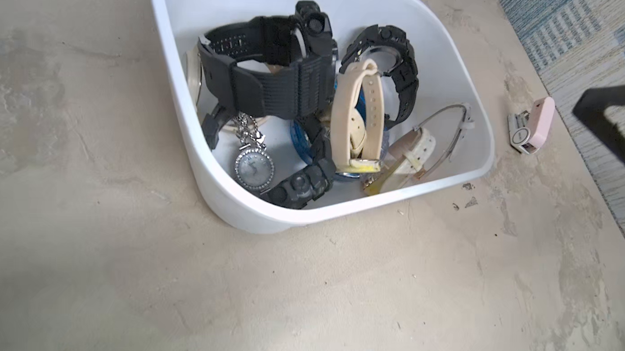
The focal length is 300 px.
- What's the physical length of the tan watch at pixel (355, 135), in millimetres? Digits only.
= 65
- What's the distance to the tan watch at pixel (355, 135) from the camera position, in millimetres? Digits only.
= 190
